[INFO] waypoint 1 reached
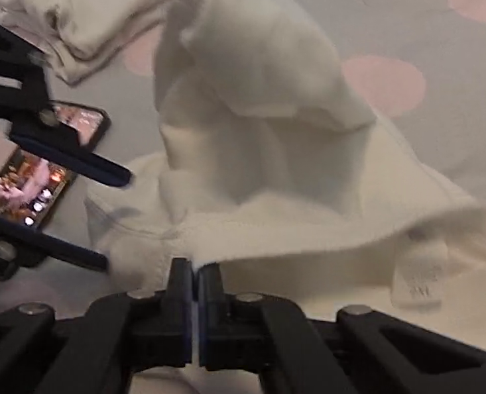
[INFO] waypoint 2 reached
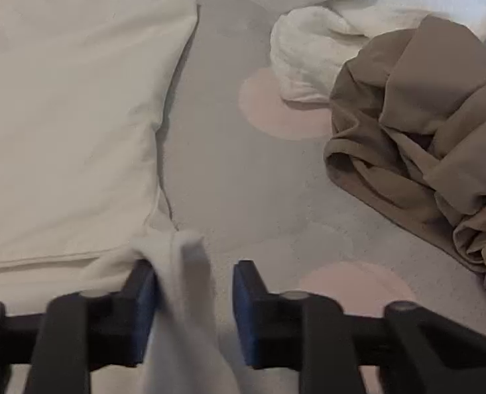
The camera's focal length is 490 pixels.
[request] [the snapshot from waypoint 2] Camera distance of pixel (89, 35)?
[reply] About 361 mm.
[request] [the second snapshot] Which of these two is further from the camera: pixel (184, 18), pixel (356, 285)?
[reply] Pixel (184, 18).
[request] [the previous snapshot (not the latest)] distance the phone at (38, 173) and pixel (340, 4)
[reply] About 295 mm.
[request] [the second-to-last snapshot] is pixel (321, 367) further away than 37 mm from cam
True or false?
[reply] True.
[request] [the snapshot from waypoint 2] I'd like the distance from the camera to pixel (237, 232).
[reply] About 277 mm.
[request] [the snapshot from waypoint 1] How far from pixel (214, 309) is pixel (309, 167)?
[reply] About 118 mm.
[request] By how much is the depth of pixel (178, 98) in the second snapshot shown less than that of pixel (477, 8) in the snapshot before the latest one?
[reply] 50 mm.
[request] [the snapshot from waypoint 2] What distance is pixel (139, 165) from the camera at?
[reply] About 299 mm.
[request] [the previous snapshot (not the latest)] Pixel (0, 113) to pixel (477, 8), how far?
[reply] About 387 mm.
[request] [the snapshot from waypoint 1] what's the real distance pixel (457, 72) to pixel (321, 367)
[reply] About 335 mm.
